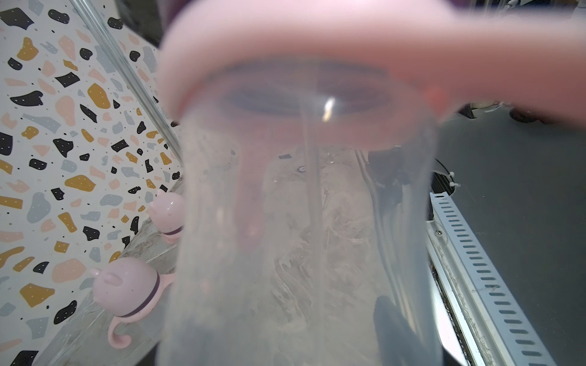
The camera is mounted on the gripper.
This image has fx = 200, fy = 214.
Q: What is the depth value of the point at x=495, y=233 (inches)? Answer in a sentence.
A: The distance between the lens and the point at x=495, y=233 is 14.3 in.
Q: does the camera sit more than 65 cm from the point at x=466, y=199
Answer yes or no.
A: no
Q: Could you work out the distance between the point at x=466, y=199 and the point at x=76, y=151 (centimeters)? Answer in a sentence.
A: The actual distance between the point at x=466, y=199 and the point at x=76, y=151 is close to 94.1 cm.
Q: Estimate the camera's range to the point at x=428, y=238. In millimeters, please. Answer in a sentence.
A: In camera coordinates, the point at x=428, y=238 has a depth of 383 mm.
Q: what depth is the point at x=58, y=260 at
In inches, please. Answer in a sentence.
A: The range from the camera to the point at x=58, y=260 is 19.0 in.
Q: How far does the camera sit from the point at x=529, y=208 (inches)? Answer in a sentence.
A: Measured from the camera, the point at x=529, y=208 is 14.9 in away.
